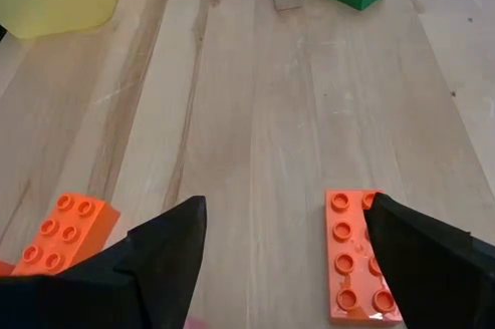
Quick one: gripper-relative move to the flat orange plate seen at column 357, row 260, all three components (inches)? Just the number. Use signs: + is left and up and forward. [-1.5, -1.9, 1.2]
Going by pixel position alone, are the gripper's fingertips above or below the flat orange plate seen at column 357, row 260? above
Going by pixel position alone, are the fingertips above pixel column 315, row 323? yes
